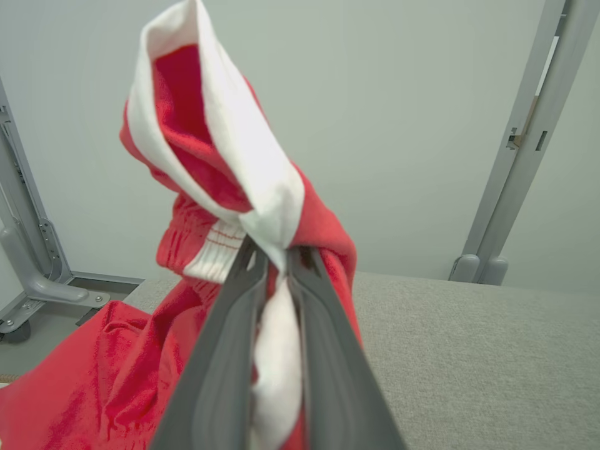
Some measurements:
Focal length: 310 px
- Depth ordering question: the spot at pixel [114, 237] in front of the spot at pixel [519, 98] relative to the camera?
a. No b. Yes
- a.
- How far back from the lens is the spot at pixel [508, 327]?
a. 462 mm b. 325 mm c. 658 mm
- b.
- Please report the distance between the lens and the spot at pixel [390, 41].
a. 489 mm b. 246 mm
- a.
